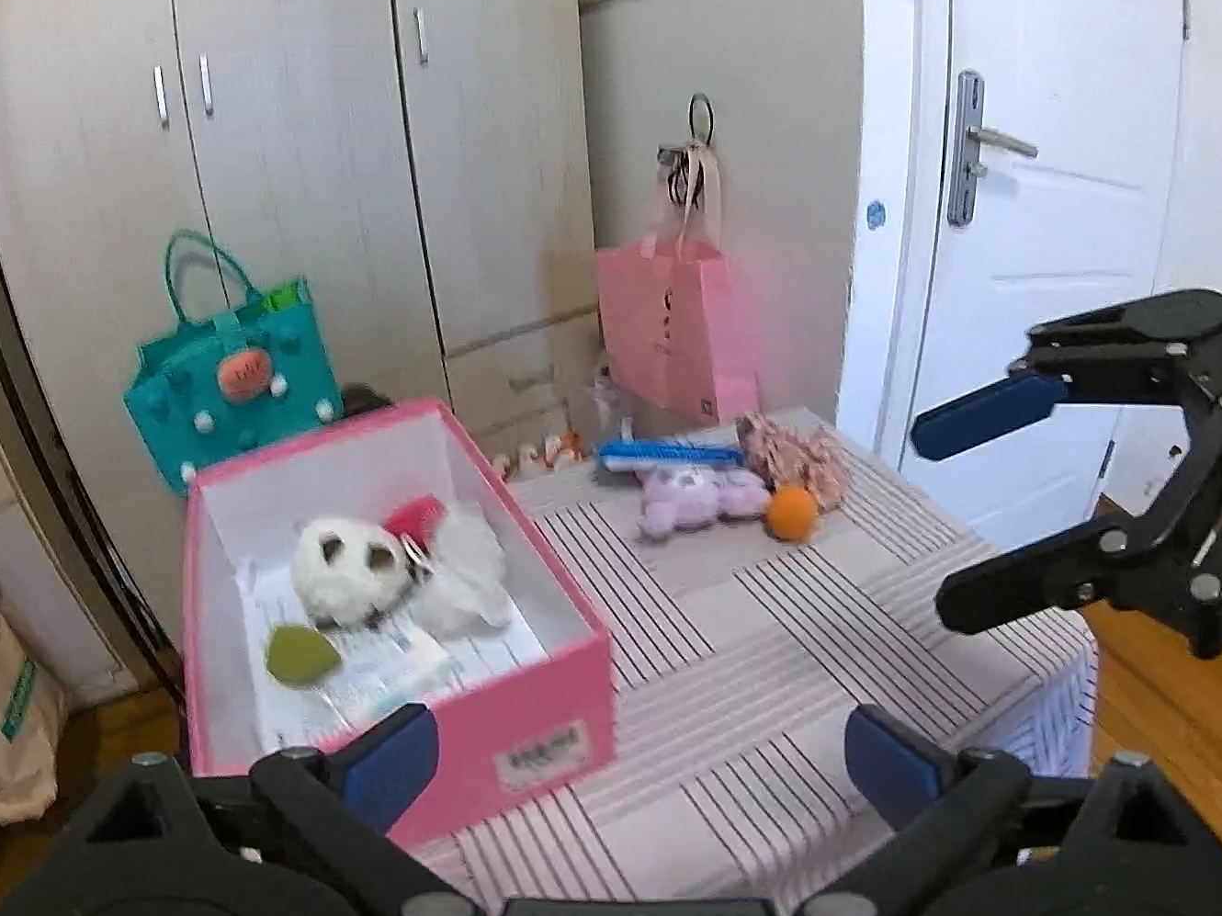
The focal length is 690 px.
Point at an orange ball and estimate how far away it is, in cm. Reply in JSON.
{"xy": [793, 514], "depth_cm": 52.3}
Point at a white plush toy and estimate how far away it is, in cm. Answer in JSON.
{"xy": [349, 568], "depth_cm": 43.2}
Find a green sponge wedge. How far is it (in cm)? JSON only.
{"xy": [298, 654], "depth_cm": 41.3}
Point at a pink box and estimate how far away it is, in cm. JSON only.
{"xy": [359, 468], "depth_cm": 50.2}
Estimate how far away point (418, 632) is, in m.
0.44
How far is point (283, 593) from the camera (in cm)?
49.5
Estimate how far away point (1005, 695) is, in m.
0.41
